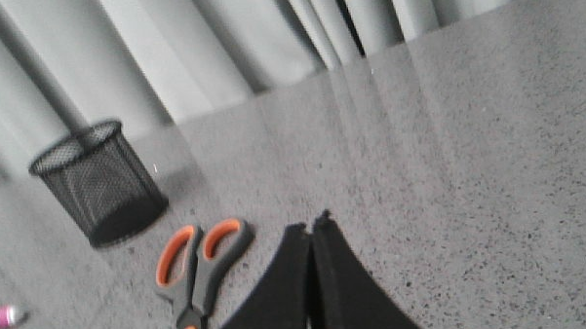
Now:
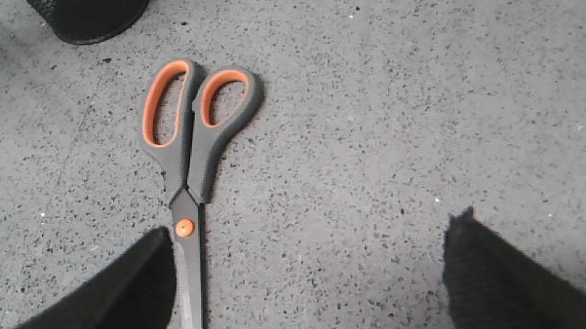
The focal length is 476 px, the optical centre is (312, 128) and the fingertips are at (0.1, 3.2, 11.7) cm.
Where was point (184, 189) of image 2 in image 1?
[190, 309]
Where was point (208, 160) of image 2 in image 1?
[208, 281]
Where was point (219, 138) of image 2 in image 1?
[218, 266]
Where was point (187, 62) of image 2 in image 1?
[192, 225]
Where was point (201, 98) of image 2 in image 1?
[203, 245]
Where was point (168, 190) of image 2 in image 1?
[175, 311]
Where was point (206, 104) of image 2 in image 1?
[207, 248]
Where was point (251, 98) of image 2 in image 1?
[242, 234]
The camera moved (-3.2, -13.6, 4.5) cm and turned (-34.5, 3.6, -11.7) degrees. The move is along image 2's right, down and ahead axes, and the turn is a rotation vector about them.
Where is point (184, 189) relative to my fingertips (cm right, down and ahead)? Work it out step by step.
Same point in image 1: (190, 309)
Lens distortion: small
Without the rotation = (190, 309) rotated by (34.5, -3.6, 11.7) degrees = (156, -17)
Disparity in y = -17 - 189 = -206 px
Pixels from centre = -17 - 128 = -145 px
Depth = (focal length * move down - pixels from centre * move ahead) / disparity = (476 * (-13.6) - (-145) * 4.5) / (-206) = (-6473.6 - (-652.5)) / (-206) = -5821.1 / (-206) = 28.3 cm
Right of the camera = (x - centre x) * depth / focal length = (184 - 312) * 28.3 / 476 = -7.6 cm
Down from the camera = (y - centre y) * depth / focal length = (189 - 128) * 28.3 / 476 = 3.6 cm
From the fingertips = (right, down, depth) - fingertips = (-7.6, 3.6, 28.3) - (0.1, 3.2, 11.7) = (-7.7, 0.4, 16.6) cm
Between the fingers? no
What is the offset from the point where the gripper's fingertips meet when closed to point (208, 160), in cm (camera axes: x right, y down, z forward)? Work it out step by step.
Same point in image 1: (208, 281)
Lens distortion: small
Without the rotation = (208, 281) rotated by (34.5, -3.6, 11.7) degrees = (175, -41)
Disparity in y = -41 - 160 = -201 px
Pixels from centre = -41 - 128 = -169 px
Depth = (focal length * move down - pixels from centre * move ahead) / disparity = (476 * (-13.6) - (-169) * 4.5) / (-201) = (-6473.6 - (-760.5)) / (-201) = -5713.1 / (-201) = 28.4 cm
Right of the camera = (x - centre x) * depth / focal length = (208 - 312) * 28.4 / 476 = -6.2 cm
Down from the camera = (y - centre y) * depth / focal length = (160 - 128) * 28.4 / 476 = 1.9 cm
From the fingertips = (right, down, depth) - fingertips = (-6.2, 1.9, 28.4) - (0.1, 3.2, 11.7) = (-6.3, -1.3, 16.7) cm
Between the fingers? no
